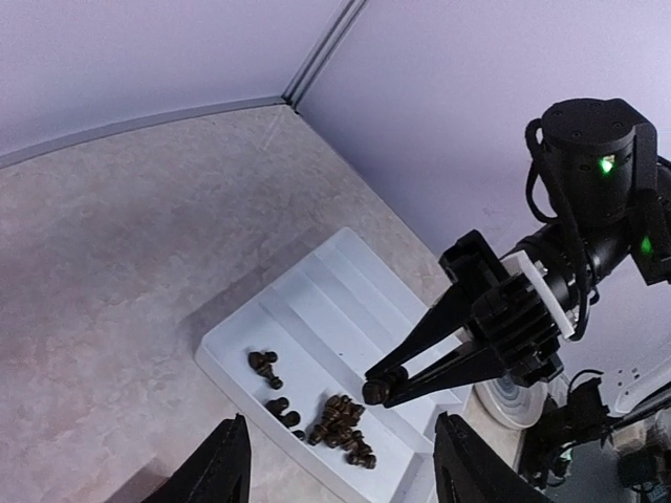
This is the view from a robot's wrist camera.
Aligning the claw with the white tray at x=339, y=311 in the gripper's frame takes 0.003 metres right and 0.169 metres down.
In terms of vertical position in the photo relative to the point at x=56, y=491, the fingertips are further up.
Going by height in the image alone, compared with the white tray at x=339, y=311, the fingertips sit lower.
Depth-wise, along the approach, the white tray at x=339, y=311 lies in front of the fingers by 0.300 metres.
